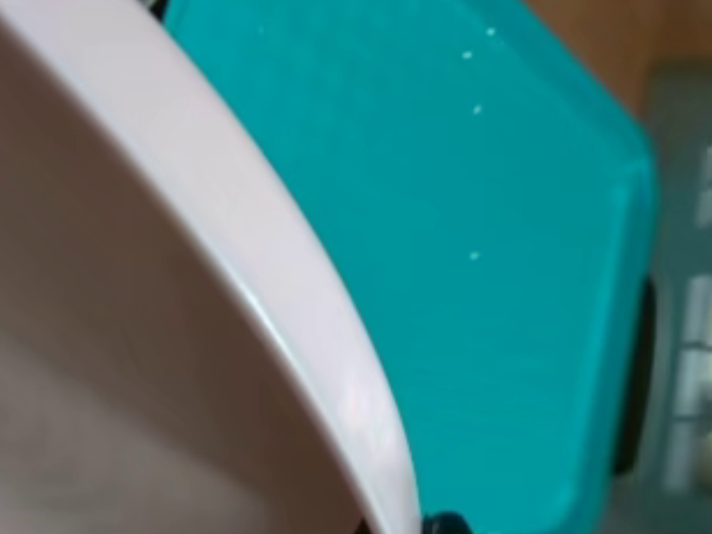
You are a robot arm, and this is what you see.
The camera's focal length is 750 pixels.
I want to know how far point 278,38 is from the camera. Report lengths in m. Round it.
I'd say 0.29 metres.
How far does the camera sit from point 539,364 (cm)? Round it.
Close to 46 centimetres.
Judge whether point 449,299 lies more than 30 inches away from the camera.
No.
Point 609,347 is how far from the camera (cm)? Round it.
I'd estimate 53 centimetres.
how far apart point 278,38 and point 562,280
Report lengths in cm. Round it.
Best guess: 26 centimetres.
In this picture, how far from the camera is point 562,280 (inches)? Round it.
19 inches.
